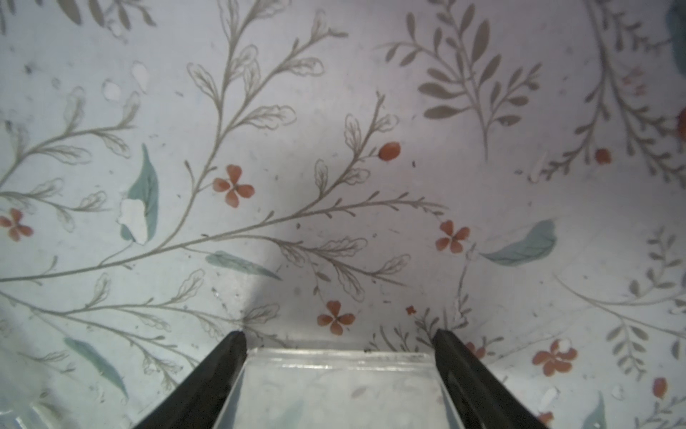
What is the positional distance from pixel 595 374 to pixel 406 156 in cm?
11.9

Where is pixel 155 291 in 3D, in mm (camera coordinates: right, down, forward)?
(-74, 31, 96)

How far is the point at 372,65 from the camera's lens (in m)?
0.08

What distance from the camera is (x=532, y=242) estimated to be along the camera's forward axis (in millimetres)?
91

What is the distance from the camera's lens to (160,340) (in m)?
0.10

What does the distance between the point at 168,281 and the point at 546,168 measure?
5.83 inches

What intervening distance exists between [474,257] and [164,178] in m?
0.12

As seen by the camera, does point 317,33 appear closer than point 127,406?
Yes

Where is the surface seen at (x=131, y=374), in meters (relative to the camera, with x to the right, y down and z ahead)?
(-0.091, 0.067, 0.104)

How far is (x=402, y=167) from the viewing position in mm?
86

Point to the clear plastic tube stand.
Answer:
(338, 390)

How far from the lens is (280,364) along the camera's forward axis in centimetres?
10.1

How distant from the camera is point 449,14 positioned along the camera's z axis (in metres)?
0.08

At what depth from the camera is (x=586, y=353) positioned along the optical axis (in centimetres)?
9.9

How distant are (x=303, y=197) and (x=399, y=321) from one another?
0.200ft

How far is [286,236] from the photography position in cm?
9.2
